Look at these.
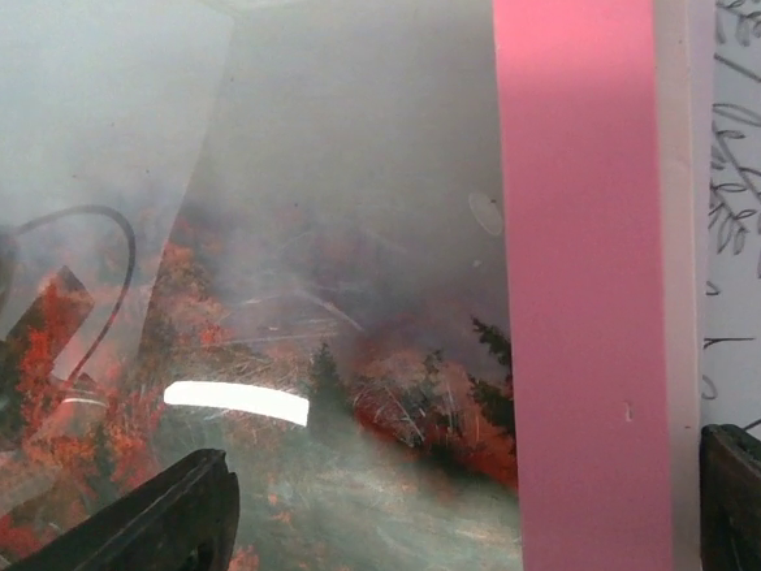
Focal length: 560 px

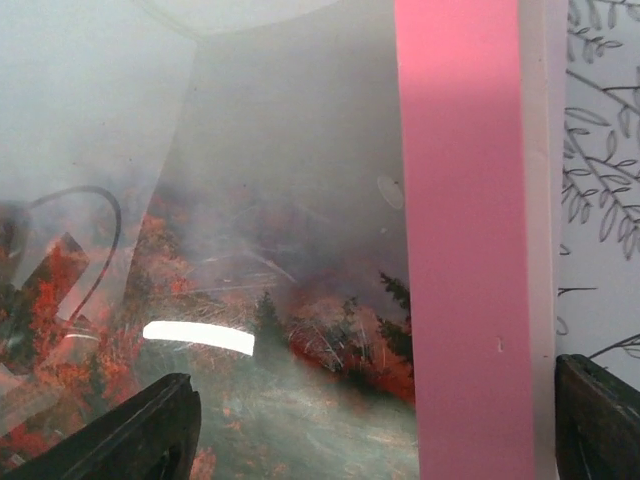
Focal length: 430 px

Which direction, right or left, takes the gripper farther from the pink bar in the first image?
left
